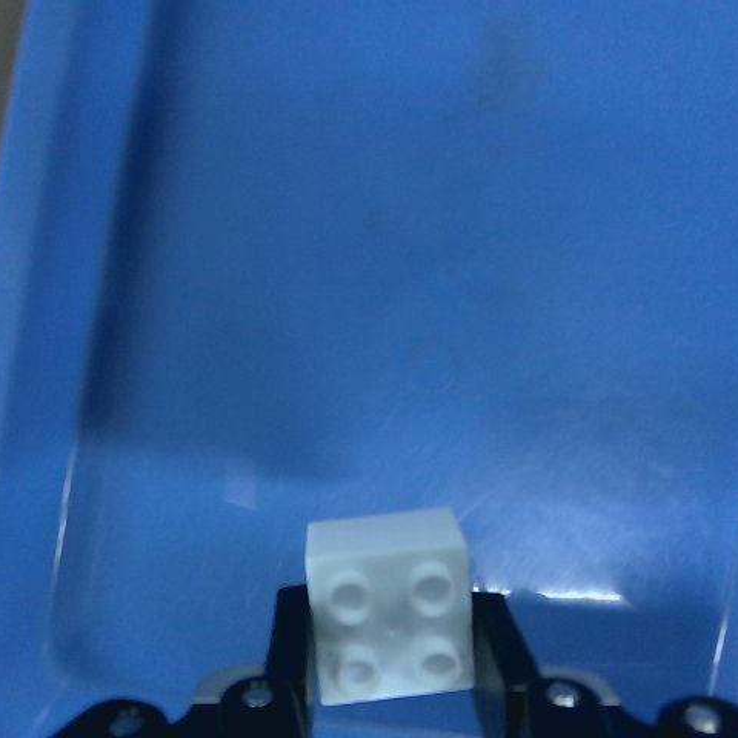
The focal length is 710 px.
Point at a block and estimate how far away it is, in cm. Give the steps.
Position in the image: (388, 575)
Opposite edges: (382, 516), (401, 695)
Size in pixels = √((401 − 382)² + (695 − 516)²) = 180 px
Physical size ≈ 3.6 cm
Depth = focal length × physical size / size in pixels = 710 × 3.6 / 180 = 14.2 cm
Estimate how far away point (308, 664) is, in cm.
13.2
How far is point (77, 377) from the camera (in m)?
0.218
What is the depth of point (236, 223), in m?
0.222
